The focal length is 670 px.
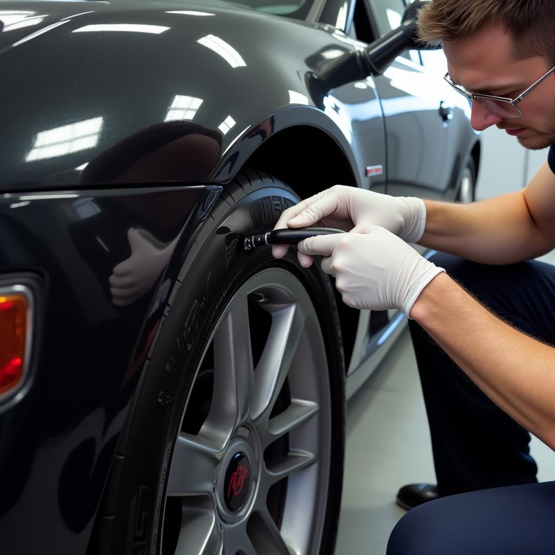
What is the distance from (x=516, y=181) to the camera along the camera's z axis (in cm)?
611

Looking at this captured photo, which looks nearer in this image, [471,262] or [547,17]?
[547,17]

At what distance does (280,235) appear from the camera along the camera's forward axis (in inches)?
39.4

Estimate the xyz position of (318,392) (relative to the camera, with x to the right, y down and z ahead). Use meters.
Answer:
(0.08, 0.21, 1.24)

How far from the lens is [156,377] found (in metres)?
0.79

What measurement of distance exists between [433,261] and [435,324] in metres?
0.61

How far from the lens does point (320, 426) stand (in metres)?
1.27

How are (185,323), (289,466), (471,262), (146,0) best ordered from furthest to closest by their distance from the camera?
(471,262) > (289,466) > (146,0) > (185,323)

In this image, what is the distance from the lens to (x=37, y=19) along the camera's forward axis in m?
0.77

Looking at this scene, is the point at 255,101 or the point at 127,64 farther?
the point at 255,101

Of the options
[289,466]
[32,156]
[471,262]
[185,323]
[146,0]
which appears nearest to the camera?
[32,156]

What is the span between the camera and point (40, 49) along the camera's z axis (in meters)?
0.73

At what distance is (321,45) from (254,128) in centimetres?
48

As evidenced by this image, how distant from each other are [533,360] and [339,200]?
1.47 feet

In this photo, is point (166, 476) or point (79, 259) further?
point (166, 476)

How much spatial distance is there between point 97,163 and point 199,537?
0.57 metres

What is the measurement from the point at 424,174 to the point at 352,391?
2.16ft

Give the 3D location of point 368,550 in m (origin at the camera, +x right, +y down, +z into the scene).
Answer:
(0.21, 0.62, 1.51)

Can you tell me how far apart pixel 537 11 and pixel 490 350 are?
21.5 inches

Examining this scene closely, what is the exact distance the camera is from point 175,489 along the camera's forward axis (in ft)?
2.95

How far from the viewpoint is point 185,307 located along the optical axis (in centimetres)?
82

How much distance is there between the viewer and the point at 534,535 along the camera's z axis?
38.0 inches

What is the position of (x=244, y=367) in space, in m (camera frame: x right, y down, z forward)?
(-0.05, 0.14, 1.03)
